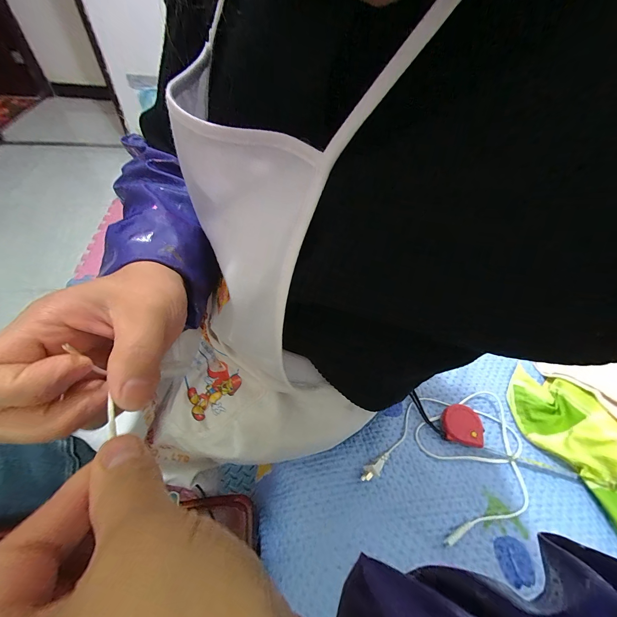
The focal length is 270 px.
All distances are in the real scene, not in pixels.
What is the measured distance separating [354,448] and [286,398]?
174 mm

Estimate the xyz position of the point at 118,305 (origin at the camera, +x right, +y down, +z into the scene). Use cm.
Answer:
(-10.2, -0.2, 14.4)

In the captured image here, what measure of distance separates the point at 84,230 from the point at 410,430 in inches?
60.53

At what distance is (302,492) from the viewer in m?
0.372

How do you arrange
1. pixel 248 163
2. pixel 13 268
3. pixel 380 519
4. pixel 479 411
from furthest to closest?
1. pixel 13 268
2. pixel 479 411
3. pixel 380 519
4. pixel 248 163

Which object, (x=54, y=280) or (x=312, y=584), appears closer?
(x=312, y=584)

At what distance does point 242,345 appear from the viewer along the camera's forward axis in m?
0.228

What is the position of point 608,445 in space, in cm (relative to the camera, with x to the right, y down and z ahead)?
(45.2, 20.7, 40.4)

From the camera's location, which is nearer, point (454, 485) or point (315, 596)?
point (315, 596)

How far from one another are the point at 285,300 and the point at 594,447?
0.556 m

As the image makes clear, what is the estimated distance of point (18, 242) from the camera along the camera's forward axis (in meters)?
0.878

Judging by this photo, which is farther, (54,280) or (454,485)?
(54,280)

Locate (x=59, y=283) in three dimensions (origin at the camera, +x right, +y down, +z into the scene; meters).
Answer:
(-1.011, -0.100, 1.090)

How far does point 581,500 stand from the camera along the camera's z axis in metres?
0.386

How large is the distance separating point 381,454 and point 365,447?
25mm

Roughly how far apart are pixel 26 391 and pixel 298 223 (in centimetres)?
14.5

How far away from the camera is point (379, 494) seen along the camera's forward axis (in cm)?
36.7

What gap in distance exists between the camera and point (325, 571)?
309 mm

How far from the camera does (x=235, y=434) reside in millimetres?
326

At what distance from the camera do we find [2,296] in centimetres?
88.7

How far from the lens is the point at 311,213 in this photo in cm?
15.0

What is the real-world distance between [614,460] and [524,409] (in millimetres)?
113

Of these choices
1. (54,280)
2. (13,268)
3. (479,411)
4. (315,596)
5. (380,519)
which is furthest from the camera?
(54,280)
